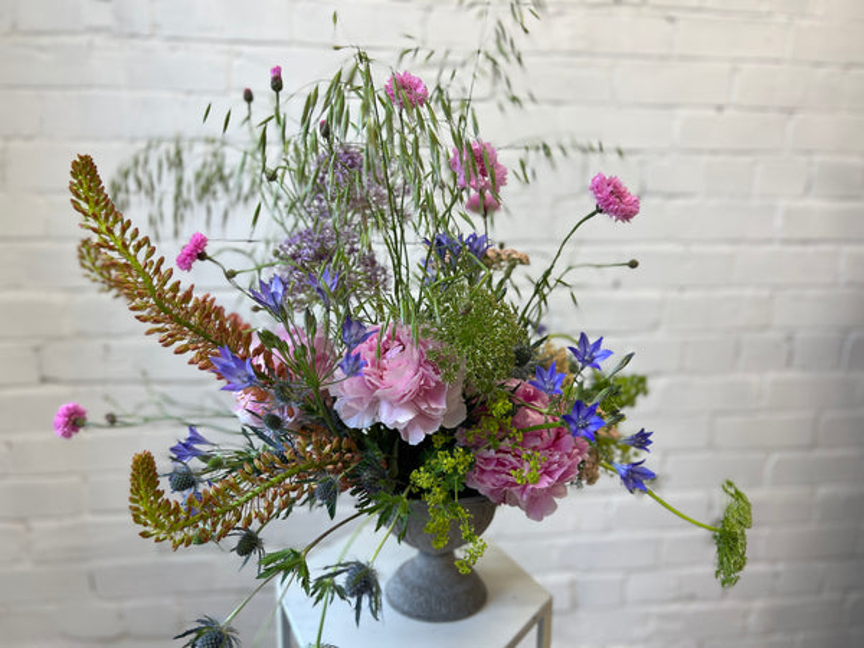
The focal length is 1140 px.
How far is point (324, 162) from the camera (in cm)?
103.0
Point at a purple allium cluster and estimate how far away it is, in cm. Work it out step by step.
Pixel: (321, 257)
Opposite edges: (277, 258), (386, 270)
Apparent span = sqrt((386 - 277)^2 + (270 - 258)^2) = 110 px
Actual span: about 10.3 cm
Depth = focal length * actual span / apparent span = 1140 * 10.3 / 110 = 106.7 cm
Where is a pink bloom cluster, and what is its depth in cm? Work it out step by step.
Pixel: (520, 457)
Opposite edges: (509, 504), (547, 396)
Apparent span = sqrt((547 - 509)^2 + (504 - 396)^2) = 114 px
Actual span: about 10.6 cm
Depth = focal length * actual span / apparent span = 1140 * 10.6 / 114 = 106.0 cm
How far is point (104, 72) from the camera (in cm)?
148.4
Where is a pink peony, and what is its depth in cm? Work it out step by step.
Pixel: (399, 388)
Opposite edges: (337, 375), (464, 414)
Apparent span = sqrt((464 - 337)^2 + (414 - 375)^2) = 133 px
Actual span: about 11.7 cm
Depth = focal length * actual span / apparent span = 1140 * 11.7 / 133 = 100.3 cm
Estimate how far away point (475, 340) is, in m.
0.995
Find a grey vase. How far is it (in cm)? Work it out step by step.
Pixel: (438, 569)
Opposite edges: (419, 619), (464, 498)
Apparent span = sqrt((464 - 419)^2 + (619 - 498)^2) = 129 px
Actual span: about 13.6 cm
Depth = focal length * actual span / apparent span = 1140 * 13.6 / 129 = 120.2 cm
